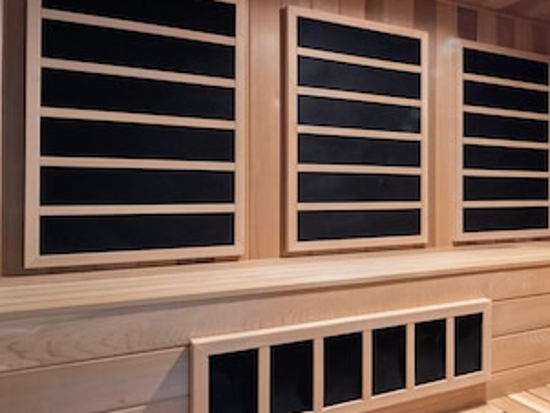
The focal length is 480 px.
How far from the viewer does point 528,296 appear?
1.57 metres

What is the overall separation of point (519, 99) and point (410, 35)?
2.18 feet

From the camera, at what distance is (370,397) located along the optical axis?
4.46 feet

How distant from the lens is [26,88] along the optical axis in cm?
155

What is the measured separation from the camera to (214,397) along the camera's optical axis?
1239 millimetres

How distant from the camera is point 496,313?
1520 mm

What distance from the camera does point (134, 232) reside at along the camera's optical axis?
63.7 inches

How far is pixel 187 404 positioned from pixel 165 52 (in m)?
1.06

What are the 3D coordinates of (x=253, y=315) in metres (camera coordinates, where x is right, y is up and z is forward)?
(-0.04, -0.28, 1.28)

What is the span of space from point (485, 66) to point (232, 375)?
5.54 ft

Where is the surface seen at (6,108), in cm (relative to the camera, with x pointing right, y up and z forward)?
(-73, 28, 156)

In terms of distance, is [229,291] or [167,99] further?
[167,99]

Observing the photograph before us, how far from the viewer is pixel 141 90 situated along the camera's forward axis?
162cm

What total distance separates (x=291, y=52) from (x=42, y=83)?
30.2 inches

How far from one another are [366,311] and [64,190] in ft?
3.11

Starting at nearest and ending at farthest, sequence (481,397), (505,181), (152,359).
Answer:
(152,359)
(481,397)
(505,181)

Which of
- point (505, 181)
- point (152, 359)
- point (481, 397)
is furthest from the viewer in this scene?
point (505, 181)

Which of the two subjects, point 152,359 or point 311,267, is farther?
point 311,267

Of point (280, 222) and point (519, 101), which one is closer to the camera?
point (280, 222)

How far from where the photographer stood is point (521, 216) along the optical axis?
211 centimetres

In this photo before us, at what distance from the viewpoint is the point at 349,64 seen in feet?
6.01

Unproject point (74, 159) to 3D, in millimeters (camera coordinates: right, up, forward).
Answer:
(-559, 136, 1571)

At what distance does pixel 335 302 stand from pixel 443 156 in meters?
0.96
